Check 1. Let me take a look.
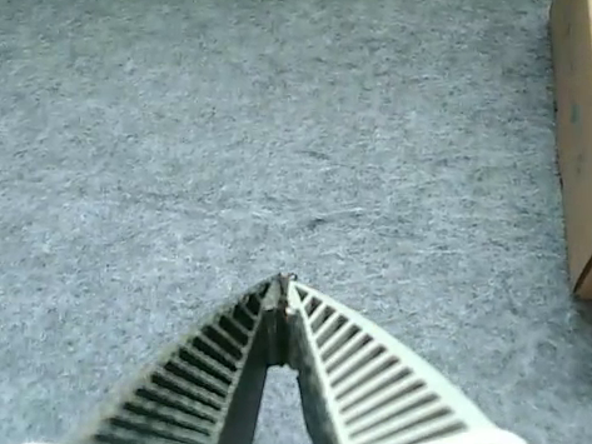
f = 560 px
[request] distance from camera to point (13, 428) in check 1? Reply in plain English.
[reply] 20.0 cm or so.
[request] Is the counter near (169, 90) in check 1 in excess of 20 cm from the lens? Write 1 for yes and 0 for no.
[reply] 1
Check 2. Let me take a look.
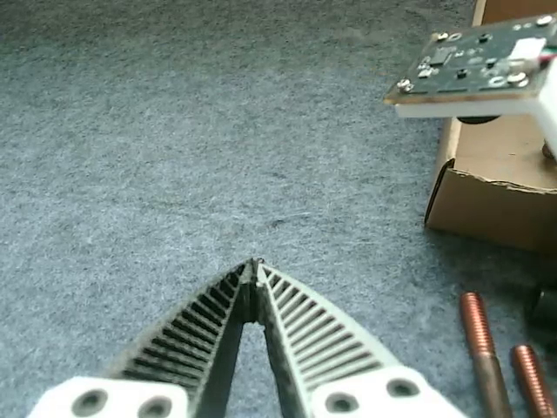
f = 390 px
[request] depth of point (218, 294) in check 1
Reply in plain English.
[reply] Depth: 21.4 cm.
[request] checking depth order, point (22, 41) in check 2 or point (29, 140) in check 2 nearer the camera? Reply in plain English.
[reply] Should be point (29, 140) in check 2.
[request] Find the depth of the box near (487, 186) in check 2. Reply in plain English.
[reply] Somewhere near 16.4 cm.
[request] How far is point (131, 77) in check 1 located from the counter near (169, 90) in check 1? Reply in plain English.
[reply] 2.6 cm
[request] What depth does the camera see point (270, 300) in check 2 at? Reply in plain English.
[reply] Close to 11.1 cm.
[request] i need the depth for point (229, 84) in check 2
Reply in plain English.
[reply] I'd say 30.6 cm.
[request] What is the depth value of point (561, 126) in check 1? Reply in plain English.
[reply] About 22.0 cm.
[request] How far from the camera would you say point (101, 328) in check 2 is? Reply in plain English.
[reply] Point (101, 328) in check 2 sits about 20.2 cm away.
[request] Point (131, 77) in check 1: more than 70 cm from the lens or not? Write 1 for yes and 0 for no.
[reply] 0
